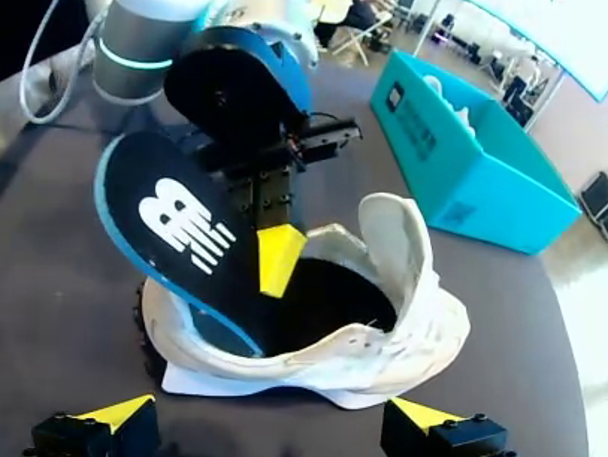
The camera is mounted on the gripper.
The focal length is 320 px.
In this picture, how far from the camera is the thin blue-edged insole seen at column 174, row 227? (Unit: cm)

11.1 cm

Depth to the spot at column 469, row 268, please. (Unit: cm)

40.2 cm

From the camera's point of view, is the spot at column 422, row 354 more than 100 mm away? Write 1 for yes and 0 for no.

1

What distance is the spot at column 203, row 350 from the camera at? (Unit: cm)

15.6 cm

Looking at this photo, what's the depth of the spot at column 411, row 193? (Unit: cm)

46.2 cm

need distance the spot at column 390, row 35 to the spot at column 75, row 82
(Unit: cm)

491.8 cm

